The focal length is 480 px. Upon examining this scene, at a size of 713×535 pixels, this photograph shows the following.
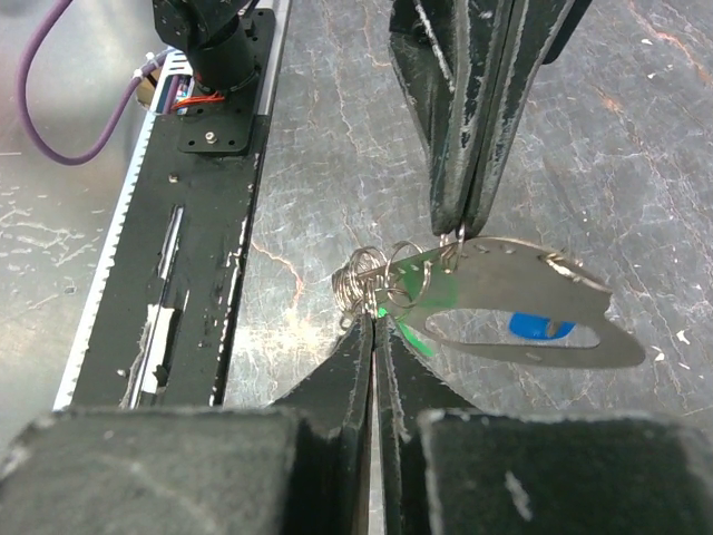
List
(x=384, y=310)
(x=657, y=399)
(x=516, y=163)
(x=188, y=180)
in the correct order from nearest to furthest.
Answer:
1. (x=384, y=310)
2. (x=657, y=399)
3. (x=516, y=163)
4. (x=188, y=180)

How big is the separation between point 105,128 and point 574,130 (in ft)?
1.47

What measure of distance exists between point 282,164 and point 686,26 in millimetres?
440

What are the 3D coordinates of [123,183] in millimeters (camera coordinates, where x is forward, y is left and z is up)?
(469, 222, 80)

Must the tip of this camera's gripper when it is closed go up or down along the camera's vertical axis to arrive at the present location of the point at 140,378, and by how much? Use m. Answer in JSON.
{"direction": "down", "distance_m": 0.070}

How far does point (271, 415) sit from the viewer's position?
1.37 inches

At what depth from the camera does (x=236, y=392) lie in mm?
375

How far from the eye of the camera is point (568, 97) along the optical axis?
1.502ft

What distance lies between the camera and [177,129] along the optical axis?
1.596 feet

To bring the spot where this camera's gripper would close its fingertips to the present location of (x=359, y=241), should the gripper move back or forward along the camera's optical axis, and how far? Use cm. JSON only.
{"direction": "forward", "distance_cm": 26.8}

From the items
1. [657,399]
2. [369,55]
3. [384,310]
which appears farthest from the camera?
[369,55]

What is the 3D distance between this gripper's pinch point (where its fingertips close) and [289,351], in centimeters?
24.7

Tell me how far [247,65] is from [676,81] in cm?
42.0

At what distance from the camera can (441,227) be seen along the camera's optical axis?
12.7cm

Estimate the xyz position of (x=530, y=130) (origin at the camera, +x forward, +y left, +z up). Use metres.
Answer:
(0.446, -0.165, 0.129)

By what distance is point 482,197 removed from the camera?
12.0 cm

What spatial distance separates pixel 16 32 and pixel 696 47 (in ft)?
2.47

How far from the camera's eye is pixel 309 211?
43.6 cm

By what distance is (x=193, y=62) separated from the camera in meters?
0.46

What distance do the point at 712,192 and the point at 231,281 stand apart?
42.1 centimetres

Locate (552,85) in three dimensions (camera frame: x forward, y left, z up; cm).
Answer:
(46.6, -19.3, 18.0)

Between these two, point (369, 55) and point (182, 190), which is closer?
point (182, 190)

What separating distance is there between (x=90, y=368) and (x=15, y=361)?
6.8 centimetres

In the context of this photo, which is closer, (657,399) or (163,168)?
(657,399)

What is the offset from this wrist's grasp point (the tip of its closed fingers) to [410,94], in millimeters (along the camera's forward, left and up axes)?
(1, -11, 72)

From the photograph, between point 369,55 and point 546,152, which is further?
point 369,55

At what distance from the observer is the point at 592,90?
0.46 metres
